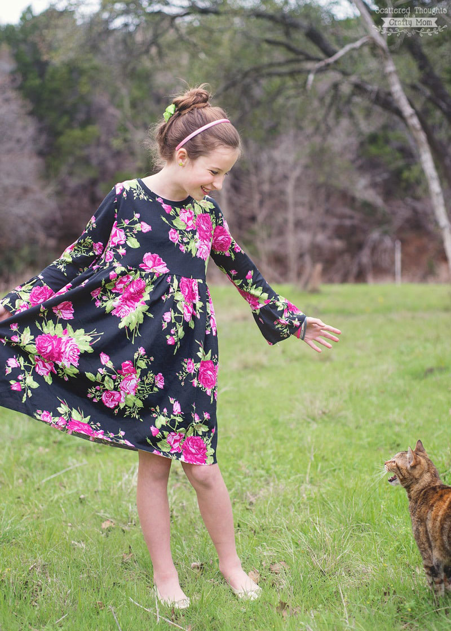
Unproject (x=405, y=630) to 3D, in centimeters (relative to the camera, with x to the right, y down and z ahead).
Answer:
(62, 108, 204)

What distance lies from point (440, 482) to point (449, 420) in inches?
77.7

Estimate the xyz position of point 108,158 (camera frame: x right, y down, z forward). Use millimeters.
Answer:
(-5280, -7086, 26844)

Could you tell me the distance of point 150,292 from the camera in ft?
7.78

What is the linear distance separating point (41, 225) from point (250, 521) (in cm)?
2344

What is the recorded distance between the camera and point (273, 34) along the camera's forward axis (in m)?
11.4

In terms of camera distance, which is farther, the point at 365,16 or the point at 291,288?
the point at 291,288

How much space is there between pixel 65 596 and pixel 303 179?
26190mm

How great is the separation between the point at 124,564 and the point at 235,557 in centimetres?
60

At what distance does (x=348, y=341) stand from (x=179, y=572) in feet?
18.5

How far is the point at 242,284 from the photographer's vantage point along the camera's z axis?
2.79 meters

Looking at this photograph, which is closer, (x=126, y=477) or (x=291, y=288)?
(x=126, y=477)

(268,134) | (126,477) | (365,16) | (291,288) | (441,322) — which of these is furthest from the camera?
(291,288)

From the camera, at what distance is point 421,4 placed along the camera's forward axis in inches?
370

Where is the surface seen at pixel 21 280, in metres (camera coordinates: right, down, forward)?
(-7.17, -1.22, 20.92)

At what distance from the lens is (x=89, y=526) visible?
317 cm

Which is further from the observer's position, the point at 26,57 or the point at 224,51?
the point at 26,57

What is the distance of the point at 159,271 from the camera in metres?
2.40

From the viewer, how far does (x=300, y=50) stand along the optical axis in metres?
10.8

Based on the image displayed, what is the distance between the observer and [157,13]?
1030 cm

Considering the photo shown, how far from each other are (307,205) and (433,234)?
575cm

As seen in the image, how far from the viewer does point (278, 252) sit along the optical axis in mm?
29047

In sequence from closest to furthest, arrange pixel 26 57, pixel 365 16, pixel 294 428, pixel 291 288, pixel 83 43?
pixel 294 428 → pixel 365 16 → pixel 83 43 → pixel 291 288 → pixel 26 57
